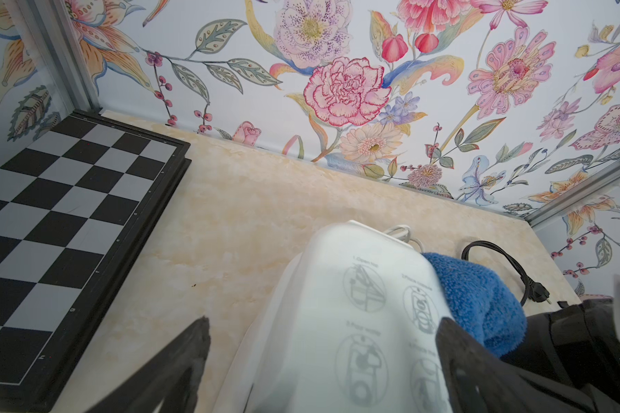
Input: Which side would I find the chessboard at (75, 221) on relative to my fingers, left or right?
Output: Left.
Input: Along the direction of approach, how far does the chessboard lie ahead of the tips, in centimetres?
Output: 15.8 centimeters.
